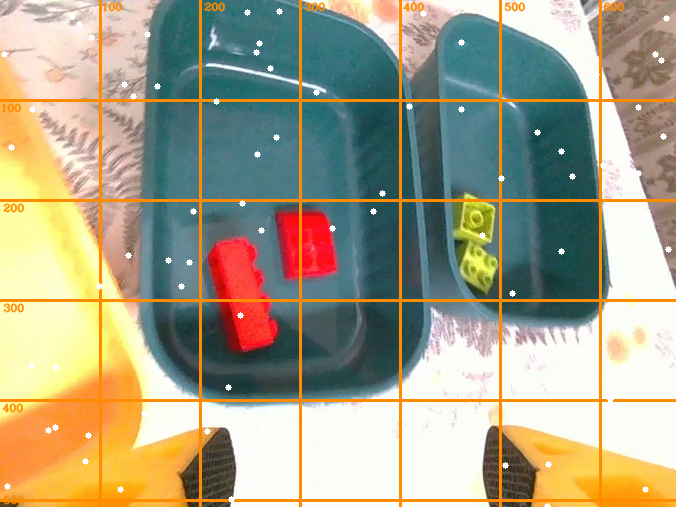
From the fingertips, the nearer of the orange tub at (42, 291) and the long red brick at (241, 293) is the long red brick.
